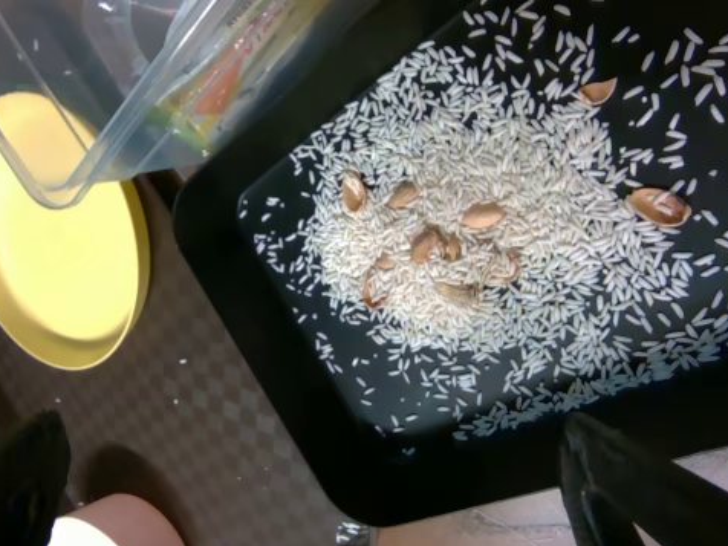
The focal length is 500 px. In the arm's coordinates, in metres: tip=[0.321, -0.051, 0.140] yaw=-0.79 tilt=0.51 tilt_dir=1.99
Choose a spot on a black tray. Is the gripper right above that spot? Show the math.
Black tray: at (719, 406)
Spot straight below the gripper: (459, 278)
Error right in the picture ≈ 0.096 m
Error up in the picture ≈ -0.032 m
Picture right, in the arm's axes = (cos(yaw), sin(yaw)) = (cos(-0.79), sin(-0.79)) = (0.704, -0.710)
Picture up, in the arm's axes = (-sin(yaw), cos(yaw)) = (0.710, 0.704)
Move = error right * picture right + error up * picture up = 0.096 * (0.704, -0.710) + (-0.032) * (0.710, 0.704) = (0.045, -0.091) m
New position = tip + move = (0.321, -0.051) + (0.045, -0.091) = (0.366, -0.142) m
Distance to move = sqrt(0.045^2 + (-0.091)^2) = 0.102 m
Lined up (within 0.02 m)? 0.102 >= 0.02, so no
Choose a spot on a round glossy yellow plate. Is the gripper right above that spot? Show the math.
Round glossy yellow plate: at (60, 260)
Spot straight below the gripper: (459, 278)
Error right in the picture ≈ -0.276 m
Error up in the picture ≈ -0.024 m (measured in the arm's xy plane; from this camera angle, the point appears above the landing spot)
Picture right, in the arm's axes = (cos(yaw), sin(yaw)) = (cos(-0.79), sin(-0.79)) = (0.704, -0.710)
Picture up, in the arm's axes = (-sin(yaw), cos(yaw)) = (0.710, 0.704)
Move = error right * picture right + error up * picture up = -0.276 * (0.704, -0.710) + (-0.024) * (0.710, 0.704) = (-0.211, 0.179) m
New position = tip + move = (0.321, -0.051) + (-0.211, 0.179) = (0.110, 0.128) m
Distance to move = sqrt((-0.211)^2 + 0.179^2) = 0.277 m
Lined up (within 0.02 m)? 0.277 >= 0.02, so no
